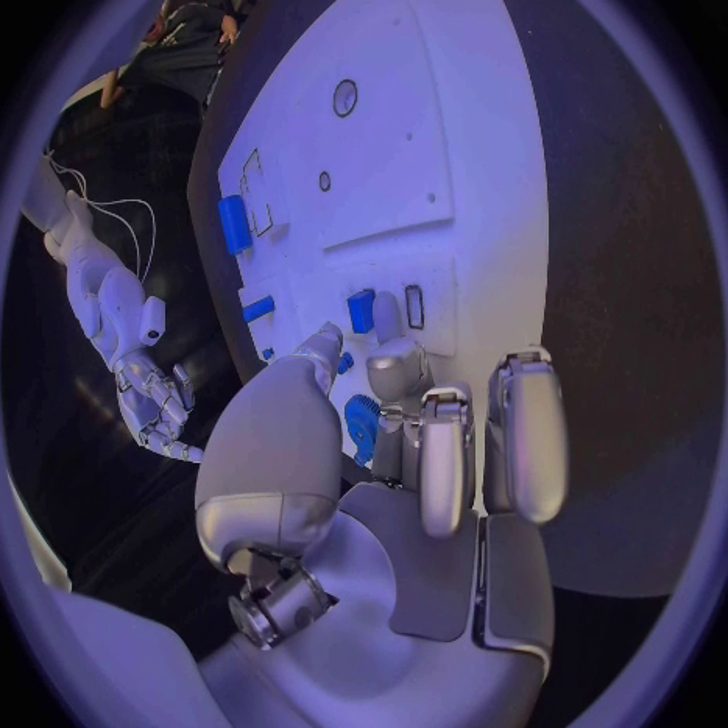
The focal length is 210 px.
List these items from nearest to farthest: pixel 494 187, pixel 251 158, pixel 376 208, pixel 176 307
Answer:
pixel 494 187, pixel 376 208, pixel 251 158, pixel 176 307

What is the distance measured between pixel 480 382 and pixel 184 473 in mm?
1249

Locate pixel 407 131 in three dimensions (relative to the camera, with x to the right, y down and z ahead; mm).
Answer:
(24, -105, 89)

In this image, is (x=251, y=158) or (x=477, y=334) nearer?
(x=477, y=334)

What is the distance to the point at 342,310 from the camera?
0.17 metres

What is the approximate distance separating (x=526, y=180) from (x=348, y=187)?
4.26 inches

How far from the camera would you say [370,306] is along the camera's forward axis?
140 millimetres

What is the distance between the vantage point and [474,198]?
0.09 m

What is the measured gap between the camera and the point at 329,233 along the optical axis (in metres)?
0.15

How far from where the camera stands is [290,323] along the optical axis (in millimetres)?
226

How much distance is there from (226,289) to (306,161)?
12.38 inches

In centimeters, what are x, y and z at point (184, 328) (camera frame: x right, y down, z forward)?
(-80.5, -12.8, 73.8)

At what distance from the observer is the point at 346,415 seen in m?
0.22

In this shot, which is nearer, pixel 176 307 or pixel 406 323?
pixel 406 323

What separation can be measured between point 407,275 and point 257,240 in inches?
7.63

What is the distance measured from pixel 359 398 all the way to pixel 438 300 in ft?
0.38

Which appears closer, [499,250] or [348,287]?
[499,250]

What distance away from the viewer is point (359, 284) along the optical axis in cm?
14.9

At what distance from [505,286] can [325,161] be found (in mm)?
139

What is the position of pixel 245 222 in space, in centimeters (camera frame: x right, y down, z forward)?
(-14.3, -13.7, 20.9)

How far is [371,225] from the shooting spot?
0.409ft

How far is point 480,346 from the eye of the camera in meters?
0.12

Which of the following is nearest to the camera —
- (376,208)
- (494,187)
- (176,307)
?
(494,187)
